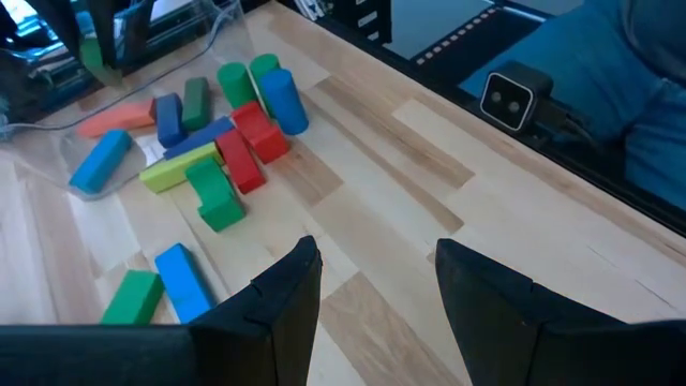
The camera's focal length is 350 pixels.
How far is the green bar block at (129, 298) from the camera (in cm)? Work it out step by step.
Actual span ≈ 3.3 cm
Endpoints: (116, 292), (154, 311)
Span in the image = √((154 - 116)² + (311 - 292)²) = 42 px
Depth = focal length × actual span / span in the image = 350 × 3.3 / 42 = 27.5 cm
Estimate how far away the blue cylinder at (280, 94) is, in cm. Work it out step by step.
Actual span ≈ 6.5 cm
Endpoints: (271, 70), (295, 134)
Span in the image = √((295 - 271)² + (134 - 70)²) = 68 px
Depth = focal length × actual span / span in the image = 350 × 6.5 / 68 = 33.5 cm
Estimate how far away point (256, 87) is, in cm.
37.8
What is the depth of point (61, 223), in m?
0.339
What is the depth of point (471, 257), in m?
0.089
